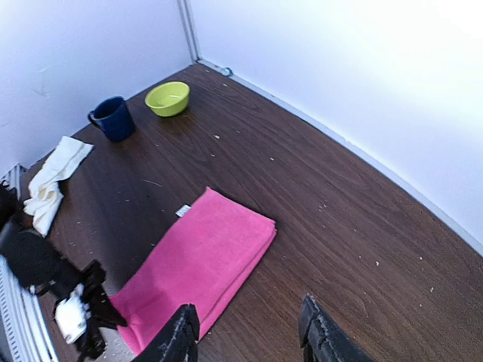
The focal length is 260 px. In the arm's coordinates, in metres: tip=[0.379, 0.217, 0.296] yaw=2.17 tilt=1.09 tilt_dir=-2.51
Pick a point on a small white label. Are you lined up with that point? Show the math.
Small white label: pixel (185, 207)
Spot straight below the gripper: (262, 343)
Error right in the picture ≈ -0.131 m
Error up in the picture ≈ 0.234 m
Picture right, in the arm's axes = (cos(yaw), sin(yaw)) = (cos(2.17), sin(2.17)) = (-0.564, 0.826)
Picture up, in the arm's axes = (-sin(yaw), cos(yaw)) = (-0.826, -0.564)
Move = error right × picture right + error up × picture up = -0.131 × (-0.564, 0.826) + 0.234 × (-0.826, -0.564) = (-0.119, -0.240) m
Target = tip + move = (0.379, 0.217) + (-0.119, -0.240) = (0.260, -0.023) m
Length of the move = √((-0.119)² + (-0.240)²) = 0.268 m
Lined up (within 0.02 m)? 0.268 ≥ 0.02, so no
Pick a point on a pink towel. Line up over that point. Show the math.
Pink towel: pixel (205, 256)
Spot straight below the gripper: (262, 343)
Error right in the picture ≈ -0.084 m
Error up in the picture ≈ 0.135 m
Picture right, in the arm's axes = (cos(yaw), sin(yaw)) = (cos(2.17), sin(2.17)) = (-0.564, 0.826)
Picture up, in the arm's axes = (-sin(yaw), cos(yaw)) = (-0.826, -0.564)
Move = error right × picture right + error up × picture up = -0.084 × (-0.564, 0.826) + 0.135 × (-0.826, -0.564) = (-0.064, -0.146) m
Target = tip + move = (0.379, 0.217) + (-0.064, -0.146) = (0.315, 0.071) m
Length of the move = √((-0.064)² + (-0.146)²) = 0.159 m
Already lined up (within 0.02 m)? 0.159 ≥ 0.02, so no
